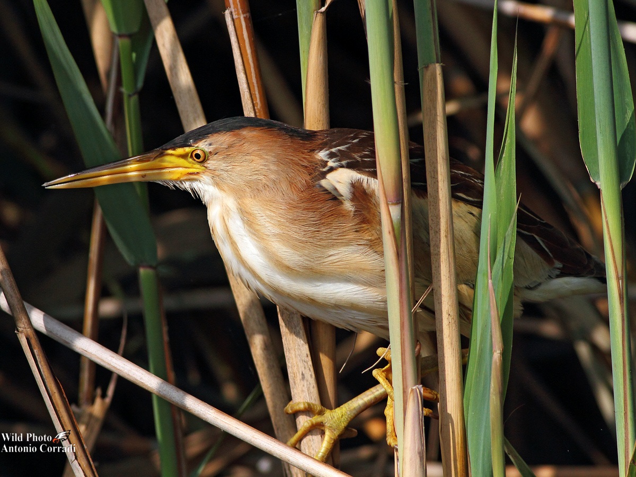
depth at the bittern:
39.4 cm.
